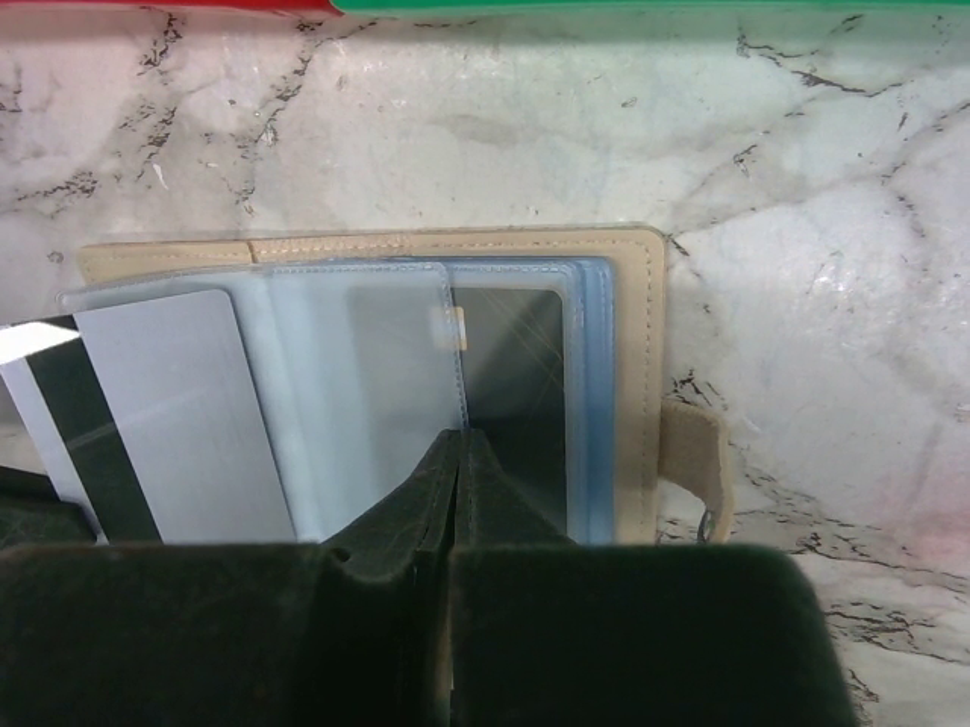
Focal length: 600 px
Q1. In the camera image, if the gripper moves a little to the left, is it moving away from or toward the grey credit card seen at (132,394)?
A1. toward

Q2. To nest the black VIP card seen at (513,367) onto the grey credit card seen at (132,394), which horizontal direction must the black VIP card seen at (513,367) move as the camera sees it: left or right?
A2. left

